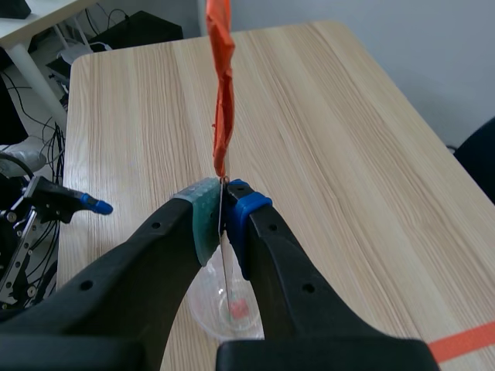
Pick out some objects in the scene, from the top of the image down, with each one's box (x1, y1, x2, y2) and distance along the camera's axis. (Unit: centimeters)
black chair: [0, 76, 28, 145]; 101.7 cm
clear plastic cup: [187, 246, 264, 342]; 36.2 cm
orange tape strip: [428, 322, 495, 363]; 33.0 cm

